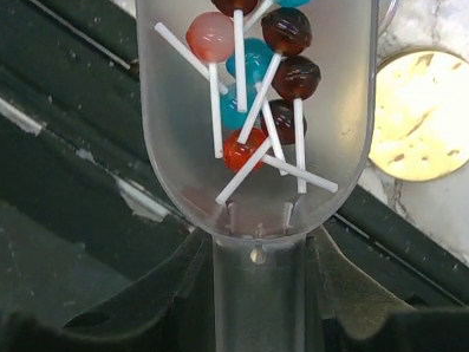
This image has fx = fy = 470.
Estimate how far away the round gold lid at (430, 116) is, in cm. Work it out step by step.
True span ~ 8.1 cm
Edges: (425, 181), (437, 49)
Span in the image = sqrt((437 - 425)**2 + (181 - 49)**2) = 133 px
Depth = focal length * true span / span in the image = 470 * 8.1 / 133 = 28.6 cm
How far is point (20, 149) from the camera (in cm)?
30.1
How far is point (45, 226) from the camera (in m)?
0.318
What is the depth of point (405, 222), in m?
0.321
